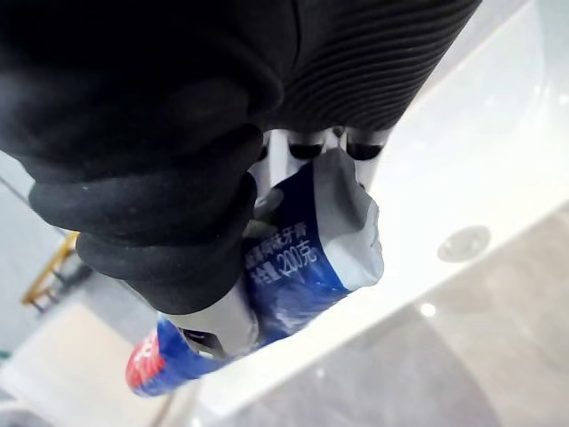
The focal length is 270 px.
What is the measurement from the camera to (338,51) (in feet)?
0.213

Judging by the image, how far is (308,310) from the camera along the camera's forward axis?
0.087 metres

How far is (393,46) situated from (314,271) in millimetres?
61

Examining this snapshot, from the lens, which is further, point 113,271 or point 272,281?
point 272,281

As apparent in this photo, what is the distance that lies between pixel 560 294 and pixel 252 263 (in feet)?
0.718

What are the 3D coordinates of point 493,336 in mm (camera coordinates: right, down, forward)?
(154, 80, 190)

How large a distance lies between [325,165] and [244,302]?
0.050 metres

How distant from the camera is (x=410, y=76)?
7.5cm

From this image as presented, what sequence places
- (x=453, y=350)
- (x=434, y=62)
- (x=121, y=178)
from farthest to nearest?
(x=453, y=350)
(x=434, y=62)
(x=121, y=178)

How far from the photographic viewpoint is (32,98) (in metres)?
0.039

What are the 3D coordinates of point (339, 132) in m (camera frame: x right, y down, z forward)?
(0.024, -0.036, 0.107)

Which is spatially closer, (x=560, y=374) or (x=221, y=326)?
(x=221, y=326)

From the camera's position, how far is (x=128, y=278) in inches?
2.47

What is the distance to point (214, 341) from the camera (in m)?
0.084

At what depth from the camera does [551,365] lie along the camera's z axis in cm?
15.4

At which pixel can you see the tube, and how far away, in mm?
(306,253), 79 mm

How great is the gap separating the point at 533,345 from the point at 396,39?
0.689 ft

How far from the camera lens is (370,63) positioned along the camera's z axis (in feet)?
0.227
